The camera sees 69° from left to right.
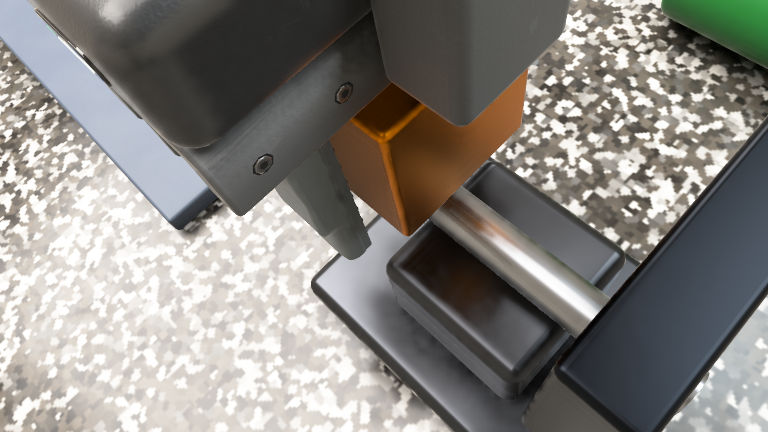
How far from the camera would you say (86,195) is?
11.78 inches

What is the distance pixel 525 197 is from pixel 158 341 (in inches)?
6.94

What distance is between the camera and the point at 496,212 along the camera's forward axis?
0.182 meters

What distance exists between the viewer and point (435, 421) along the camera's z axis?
225 millimetres

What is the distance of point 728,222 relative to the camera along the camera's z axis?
97mm

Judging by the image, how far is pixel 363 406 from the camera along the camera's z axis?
23.1 cm

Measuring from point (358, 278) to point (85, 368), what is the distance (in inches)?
5.28

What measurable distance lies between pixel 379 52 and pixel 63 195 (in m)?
0.259

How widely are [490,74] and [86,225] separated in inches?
10.27

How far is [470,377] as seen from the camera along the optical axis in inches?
8.38

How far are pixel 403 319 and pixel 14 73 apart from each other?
0.975ft

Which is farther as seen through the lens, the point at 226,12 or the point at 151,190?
the point at 151,190

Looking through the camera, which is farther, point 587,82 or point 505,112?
point 587,82

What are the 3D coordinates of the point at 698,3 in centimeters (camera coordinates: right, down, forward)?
(14.6, -9.8, 26.0)

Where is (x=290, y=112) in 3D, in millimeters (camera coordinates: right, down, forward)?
(-17, -18, 100)

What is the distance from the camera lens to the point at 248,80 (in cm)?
8.6

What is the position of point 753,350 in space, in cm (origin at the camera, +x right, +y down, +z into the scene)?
(14.4, 5.3, 21.9)

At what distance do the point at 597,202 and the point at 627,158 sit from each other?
28 millimetres

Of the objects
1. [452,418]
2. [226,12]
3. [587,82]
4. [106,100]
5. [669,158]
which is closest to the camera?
[226,12]

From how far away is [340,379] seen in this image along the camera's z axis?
237 mm

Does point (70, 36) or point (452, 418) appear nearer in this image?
point (70, 36)

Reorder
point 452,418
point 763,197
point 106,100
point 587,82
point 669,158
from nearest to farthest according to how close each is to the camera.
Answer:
point 763,197 < point 452,418 < point 669,158 < point 587,82 < point 106,100

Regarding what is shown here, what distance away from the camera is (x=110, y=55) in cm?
7.1
